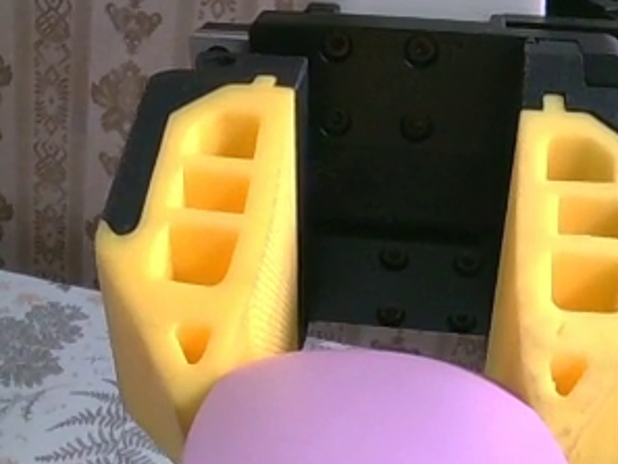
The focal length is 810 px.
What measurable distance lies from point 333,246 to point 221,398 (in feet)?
0.271

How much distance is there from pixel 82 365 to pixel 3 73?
28.1cm

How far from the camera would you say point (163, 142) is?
0.431 feet

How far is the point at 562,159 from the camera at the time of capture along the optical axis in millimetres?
129

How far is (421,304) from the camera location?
0.173 meters

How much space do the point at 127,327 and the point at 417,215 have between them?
0.239 feet

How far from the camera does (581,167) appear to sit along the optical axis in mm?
129

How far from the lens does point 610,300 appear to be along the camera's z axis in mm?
114

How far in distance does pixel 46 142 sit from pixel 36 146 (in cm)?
1.1

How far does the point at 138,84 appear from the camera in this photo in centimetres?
72.6

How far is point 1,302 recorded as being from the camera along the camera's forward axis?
0.701 metres

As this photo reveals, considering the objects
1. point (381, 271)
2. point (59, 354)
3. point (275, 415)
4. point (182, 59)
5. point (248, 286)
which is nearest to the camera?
point (275, 415)

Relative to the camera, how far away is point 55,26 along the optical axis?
71.5cm

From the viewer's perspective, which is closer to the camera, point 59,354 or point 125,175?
point 125,175

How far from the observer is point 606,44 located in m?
0.145

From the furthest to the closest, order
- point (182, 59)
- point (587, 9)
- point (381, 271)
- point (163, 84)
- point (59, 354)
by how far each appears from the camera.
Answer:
1. point (182, 59)
2. point (59, 354)
3. point (587, 9)
4. point (381, 271)
5. point (163, 84)

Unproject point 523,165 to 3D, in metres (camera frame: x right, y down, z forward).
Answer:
(0.033, -0.010, 0.124)

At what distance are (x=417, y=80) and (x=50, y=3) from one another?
625 millimetres

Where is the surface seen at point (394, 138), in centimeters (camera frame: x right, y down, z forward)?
(1.7, -1.8, 16.0)

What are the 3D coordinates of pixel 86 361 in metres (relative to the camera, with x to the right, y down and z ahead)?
(-0.175, 0.102, 0.647)

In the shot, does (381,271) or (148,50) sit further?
(148,50)

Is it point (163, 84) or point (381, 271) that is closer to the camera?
point (163, 84)
